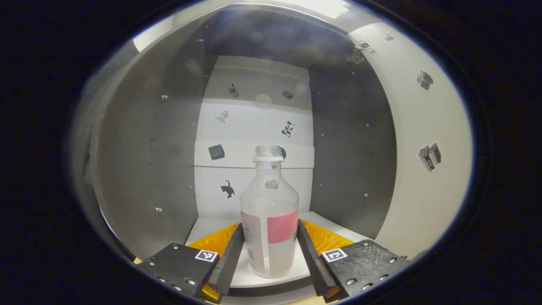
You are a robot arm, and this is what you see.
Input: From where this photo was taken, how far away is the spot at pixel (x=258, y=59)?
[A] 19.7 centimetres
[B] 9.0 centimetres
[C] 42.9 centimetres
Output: [C] 42.9 centimetres
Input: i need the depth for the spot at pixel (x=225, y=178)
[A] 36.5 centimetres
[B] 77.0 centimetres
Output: [A] 36.5 centimetres
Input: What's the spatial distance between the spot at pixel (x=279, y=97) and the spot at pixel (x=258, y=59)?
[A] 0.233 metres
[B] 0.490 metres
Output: [A] 0.233 metres
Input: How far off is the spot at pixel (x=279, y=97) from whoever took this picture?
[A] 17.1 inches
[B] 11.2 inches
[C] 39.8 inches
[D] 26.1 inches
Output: [A] 17.1 inches
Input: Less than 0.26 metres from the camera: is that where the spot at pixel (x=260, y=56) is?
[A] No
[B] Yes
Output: [A] No
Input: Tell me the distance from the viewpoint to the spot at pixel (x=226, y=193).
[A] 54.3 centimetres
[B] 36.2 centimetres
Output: [B] 36.2 centimetres
